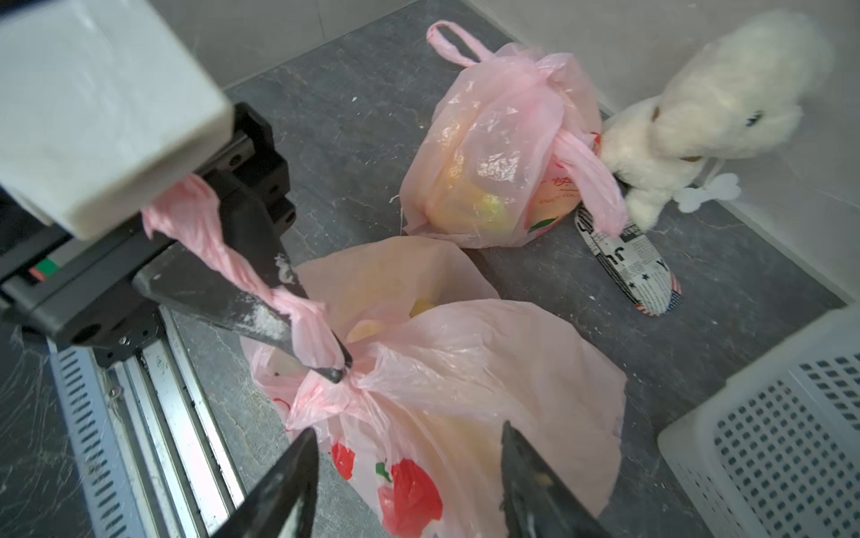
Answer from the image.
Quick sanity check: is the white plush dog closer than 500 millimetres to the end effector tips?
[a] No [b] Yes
b
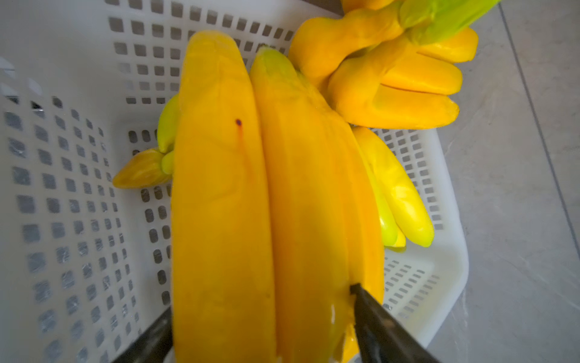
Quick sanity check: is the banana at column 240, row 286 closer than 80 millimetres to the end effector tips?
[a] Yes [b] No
a
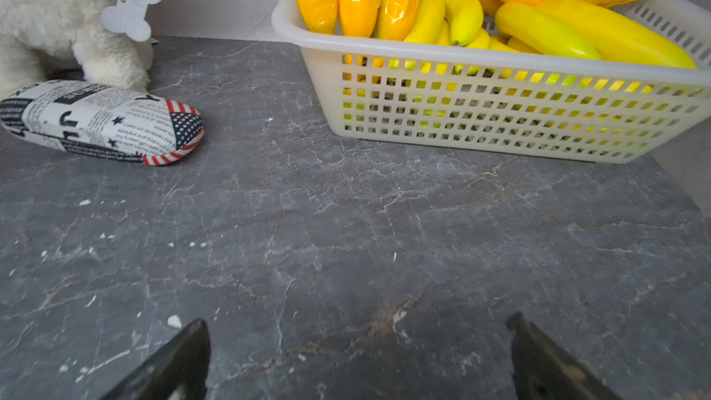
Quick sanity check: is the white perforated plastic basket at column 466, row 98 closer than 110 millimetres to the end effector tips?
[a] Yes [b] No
b
